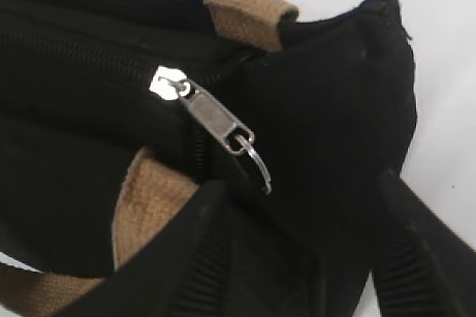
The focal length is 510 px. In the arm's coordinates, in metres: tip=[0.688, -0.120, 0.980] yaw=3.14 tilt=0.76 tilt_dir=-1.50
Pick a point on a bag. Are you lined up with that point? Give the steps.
Bag: pixel (197, 144)
Where the gripper would land if it went straight down: (318, 261)
Error right in the picture ~ -0.032 m
Error up in the picture ~ 0.027 m
Picture right, in the arm's axes = (cos(yaw), sin(yaw)) = (cos(3.14), sin(3.14)) = (-1.000, 0.002)
Picture up, in the arm's axes = (-sin(yaw), cos(yaw)) = (-0.002, -1.000)
Move = error right * picture right + error up * picture up = -0.032 * (-1.000, 0.002) + 0.027 * (-0.002, -1.000) = (0.032, -0.027) m
New position = tip + move = (0.688, -0.120) + (0.032, -0.027) = (0.720, -0.147) m
Distance to move = sqrt(0.032**2 + (-0.027)**2) = 0.042 m
Lined up (within 0.02 m)? 0.042 >= 0.02, so no
